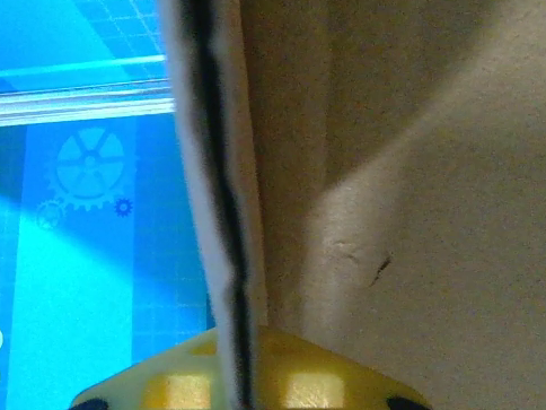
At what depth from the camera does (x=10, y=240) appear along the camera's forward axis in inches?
26.25

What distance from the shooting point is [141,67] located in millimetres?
628

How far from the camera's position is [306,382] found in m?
0.073

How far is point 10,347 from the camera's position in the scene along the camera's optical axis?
2.092 ft

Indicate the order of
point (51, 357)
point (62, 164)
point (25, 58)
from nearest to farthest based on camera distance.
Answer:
point (25, 58)
point (51, 357)
point (62, 164)

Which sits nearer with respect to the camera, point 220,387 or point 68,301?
point 220,387

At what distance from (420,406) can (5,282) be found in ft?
2.427

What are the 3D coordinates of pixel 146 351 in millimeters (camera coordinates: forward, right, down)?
(631, -183, 211)

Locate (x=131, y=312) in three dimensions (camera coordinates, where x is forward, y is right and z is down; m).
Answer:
(0.641, -0.209, 0.157)

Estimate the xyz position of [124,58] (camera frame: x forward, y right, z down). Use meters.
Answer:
(0.601, -0.210, -0.207)

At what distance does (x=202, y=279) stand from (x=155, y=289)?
73mm

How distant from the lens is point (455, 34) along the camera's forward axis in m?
0.092

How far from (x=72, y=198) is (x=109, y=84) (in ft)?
0.621

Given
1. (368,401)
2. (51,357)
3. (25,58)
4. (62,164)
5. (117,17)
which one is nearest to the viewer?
(368,401)

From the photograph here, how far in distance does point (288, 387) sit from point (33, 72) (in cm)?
69.7

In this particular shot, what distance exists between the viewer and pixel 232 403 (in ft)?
0.207

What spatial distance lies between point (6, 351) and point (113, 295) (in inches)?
7.20

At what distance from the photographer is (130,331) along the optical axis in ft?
2.088

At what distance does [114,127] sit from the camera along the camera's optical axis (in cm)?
69.3

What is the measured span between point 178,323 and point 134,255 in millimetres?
120

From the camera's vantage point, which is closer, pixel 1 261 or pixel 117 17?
pixel 117 17

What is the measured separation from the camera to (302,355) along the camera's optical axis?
0.078 metres

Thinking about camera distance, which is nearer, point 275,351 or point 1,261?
point 275,351
